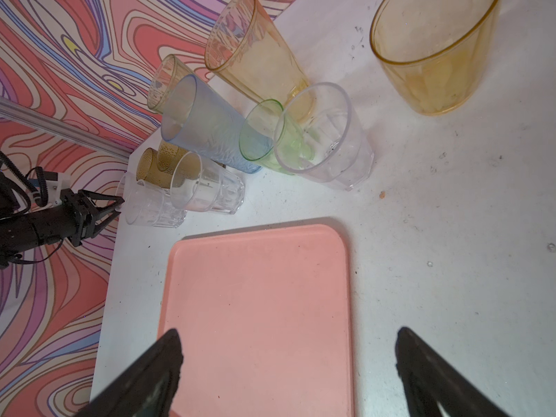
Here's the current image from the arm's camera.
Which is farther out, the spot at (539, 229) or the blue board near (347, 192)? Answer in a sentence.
I can't tell, because I don't see any blue board.

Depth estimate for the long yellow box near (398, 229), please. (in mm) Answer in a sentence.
I can't tell, because I don't see any long yellow box.

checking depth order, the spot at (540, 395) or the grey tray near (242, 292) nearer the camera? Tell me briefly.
There isn't a grey tray in this view.

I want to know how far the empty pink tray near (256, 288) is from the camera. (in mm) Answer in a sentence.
The scene depth at the empty pink tray near (256, 288) is 327 mm.

